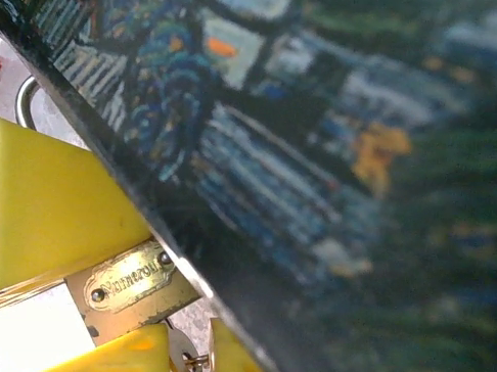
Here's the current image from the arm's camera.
Is the spot at (131,285) at a distance of less than 30 millimetres from the tips of the gripper fingers? (yes/no) yes
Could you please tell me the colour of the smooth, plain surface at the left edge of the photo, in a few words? Bright yellow
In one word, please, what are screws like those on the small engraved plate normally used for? Fastening
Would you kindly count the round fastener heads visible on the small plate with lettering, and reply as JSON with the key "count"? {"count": 2}
